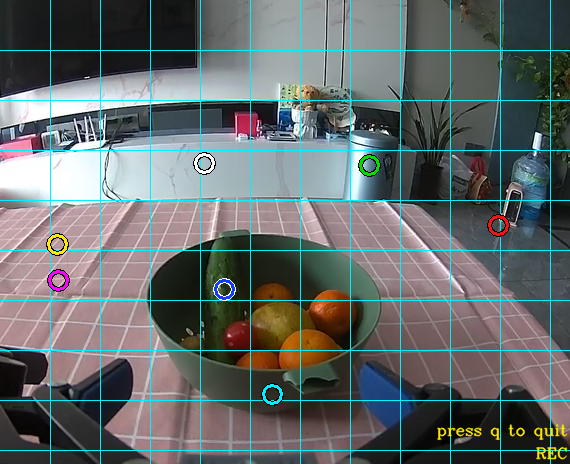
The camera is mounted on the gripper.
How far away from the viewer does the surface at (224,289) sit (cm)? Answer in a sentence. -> The camera is separated from the surface at (224,289) by 31.5 cm.
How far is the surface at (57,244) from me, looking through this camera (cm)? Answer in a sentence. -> In this image, the depth of the surface at (57,244) is roughly 51.6 cm.
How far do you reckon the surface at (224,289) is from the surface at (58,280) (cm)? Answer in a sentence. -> The estimated distance from the surface at (58,280) to the surface at (224,289) is 26.7 cm.
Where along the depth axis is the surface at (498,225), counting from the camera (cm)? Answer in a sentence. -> The camera sees the surface at (498,225) at a depth of 187.0 cm.
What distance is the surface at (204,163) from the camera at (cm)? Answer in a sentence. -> The surface at (204,163) has a depth from the camera of 179.6 cm.
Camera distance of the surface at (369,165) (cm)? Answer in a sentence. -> The image puts the surface at (369,165) at a depth of 165.5 cm.
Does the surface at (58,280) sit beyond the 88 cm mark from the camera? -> no
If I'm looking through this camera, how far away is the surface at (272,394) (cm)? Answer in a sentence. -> The estimated depth of the surface at (272,394) from the camera is 22.9 cm.
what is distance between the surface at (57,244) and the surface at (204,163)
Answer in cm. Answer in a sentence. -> The distance separating the surface at (57,244) and the surface at (204,163) is roughly 133.1 cm.
